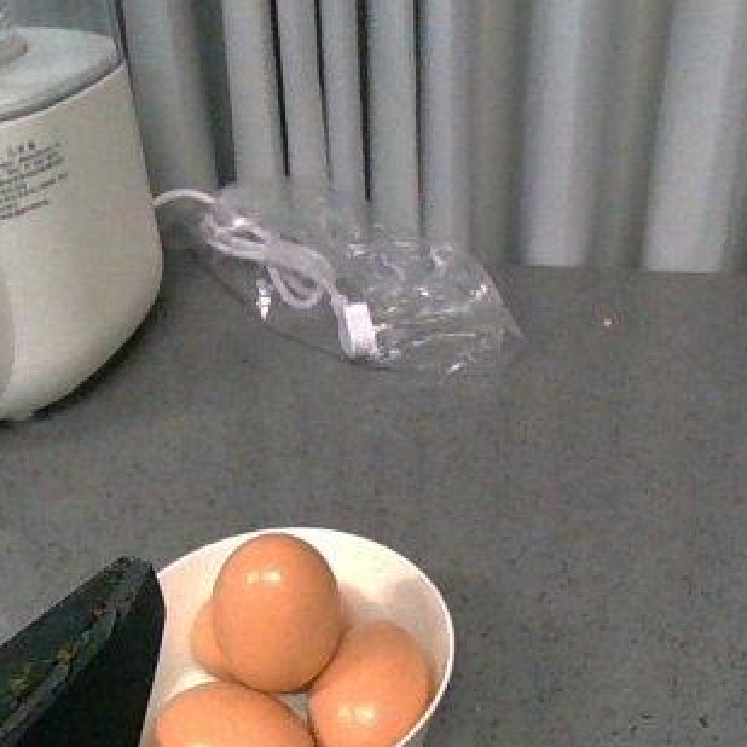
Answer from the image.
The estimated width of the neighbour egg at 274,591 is 4 centimeters.
